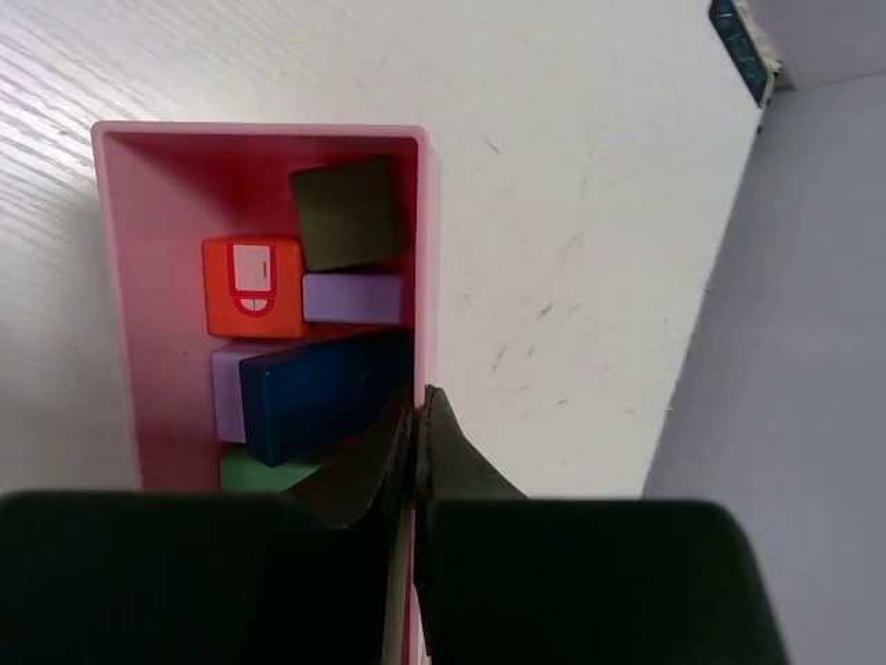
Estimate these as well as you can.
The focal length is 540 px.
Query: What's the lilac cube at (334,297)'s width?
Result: Somewhere near 1.4 cm.
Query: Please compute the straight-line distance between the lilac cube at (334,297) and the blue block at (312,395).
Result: I get 3.0 cm.
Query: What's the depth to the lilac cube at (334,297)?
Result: 16.1 cm from the camera.
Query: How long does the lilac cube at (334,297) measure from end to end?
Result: Around 2.9 cm, longest side.
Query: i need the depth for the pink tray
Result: About 14.4 cm.
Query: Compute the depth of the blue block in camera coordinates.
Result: Estimated at 15.4 cm.
